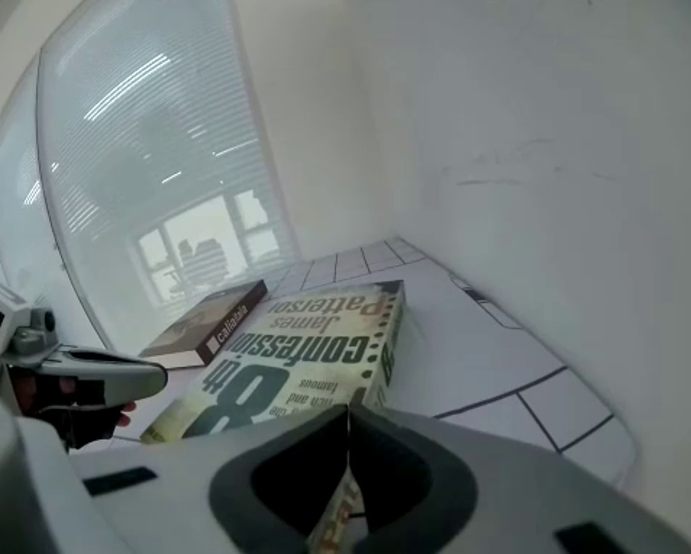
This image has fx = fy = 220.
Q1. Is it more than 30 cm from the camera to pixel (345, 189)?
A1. Yes

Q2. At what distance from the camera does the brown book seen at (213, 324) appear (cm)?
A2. About 29.6 cm

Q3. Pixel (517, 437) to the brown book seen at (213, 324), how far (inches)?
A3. About 14.4 in

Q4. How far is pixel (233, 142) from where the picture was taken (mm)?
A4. About 533 mm

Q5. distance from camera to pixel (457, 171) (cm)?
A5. About 24.2 cm

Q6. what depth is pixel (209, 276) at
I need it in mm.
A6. About 648 mm

